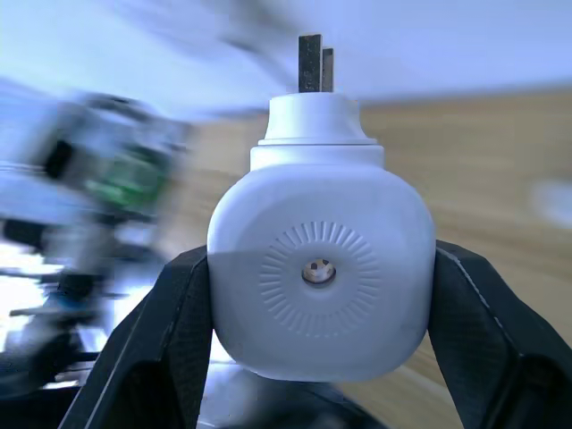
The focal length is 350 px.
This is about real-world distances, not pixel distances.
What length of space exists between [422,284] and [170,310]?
2.29 inches

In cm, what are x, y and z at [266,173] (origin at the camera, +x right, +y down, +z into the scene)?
(-0.5, -0.9, 8.3)

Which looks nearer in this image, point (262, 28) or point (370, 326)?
point (370, 326)

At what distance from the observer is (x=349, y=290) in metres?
0.09

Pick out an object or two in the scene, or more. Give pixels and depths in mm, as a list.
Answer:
- heater (322, 269): 90 mm

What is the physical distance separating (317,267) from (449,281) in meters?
0.03

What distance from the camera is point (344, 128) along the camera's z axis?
0.295 feet

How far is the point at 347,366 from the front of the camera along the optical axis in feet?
0.29

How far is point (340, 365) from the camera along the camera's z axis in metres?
0.09

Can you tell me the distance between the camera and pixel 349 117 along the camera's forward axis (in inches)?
3.60

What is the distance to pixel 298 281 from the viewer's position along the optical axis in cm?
8.6

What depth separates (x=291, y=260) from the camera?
8.5 cm

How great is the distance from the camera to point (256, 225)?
0.08m

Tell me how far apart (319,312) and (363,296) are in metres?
0.01

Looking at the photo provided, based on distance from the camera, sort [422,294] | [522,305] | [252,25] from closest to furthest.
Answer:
1. [522,305]
2. [422,294]
3. [252,25]

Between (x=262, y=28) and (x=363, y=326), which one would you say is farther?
(x=262, y=28)

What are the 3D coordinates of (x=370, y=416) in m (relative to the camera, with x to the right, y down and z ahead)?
(0.077, 0.186, 0.316)

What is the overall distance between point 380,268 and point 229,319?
0.04 m
